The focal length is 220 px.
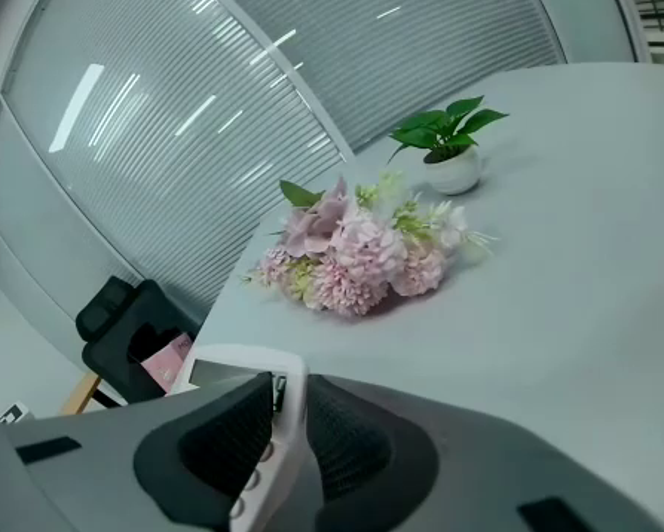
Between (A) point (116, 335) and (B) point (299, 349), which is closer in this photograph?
(B) point (299, 349)

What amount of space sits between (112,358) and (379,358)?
1.15m

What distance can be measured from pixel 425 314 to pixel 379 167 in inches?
16.84

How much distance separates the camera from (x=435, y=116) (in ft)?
0.66

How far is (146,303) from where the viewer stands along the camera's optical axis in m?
0.81

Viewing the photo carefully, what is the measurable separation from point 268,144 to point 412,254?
2.420ft

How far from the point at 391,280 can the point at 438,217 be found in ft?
0.17

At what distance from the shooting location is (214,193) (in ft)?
2.48

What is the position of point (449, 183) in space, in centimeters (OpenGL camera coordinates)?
(12.6, 8.5, -22.4)

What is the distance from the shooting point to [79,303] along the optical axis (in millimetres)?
962

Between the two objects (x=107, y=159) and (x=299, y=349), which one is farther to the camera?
(x=107, y=159)

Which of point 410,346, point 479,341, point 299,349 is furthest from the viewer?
point 299,349

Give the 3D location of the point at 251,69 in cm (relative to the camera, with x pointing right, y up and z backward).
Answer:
(-23.2, 64.7, -55.5)

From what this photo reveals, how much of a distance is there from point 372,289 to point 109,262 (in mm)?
1377

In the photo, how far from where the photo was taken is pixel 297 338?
0.21m

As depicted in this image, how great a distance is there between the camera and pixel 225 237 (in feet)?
2.81

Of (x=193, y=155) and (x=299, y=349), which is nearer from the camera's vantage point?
(x=299, y=349)

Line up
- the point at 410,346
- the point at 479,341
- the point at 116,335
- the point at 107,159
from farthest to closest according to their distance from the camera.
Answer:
the point at 116,335 → the point at 107,159 → the point at 410,346 → the point at 479,341

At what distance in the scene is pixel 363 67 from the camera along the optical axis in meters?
0.60

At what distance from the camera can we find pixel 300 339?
0.686ft

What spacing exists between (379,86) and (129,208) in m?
1.11

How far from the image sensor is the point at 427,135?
20.2 centimetres

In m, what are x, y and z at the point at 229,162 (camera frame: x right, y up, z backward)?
(-0.358, 0.377, -0.706)
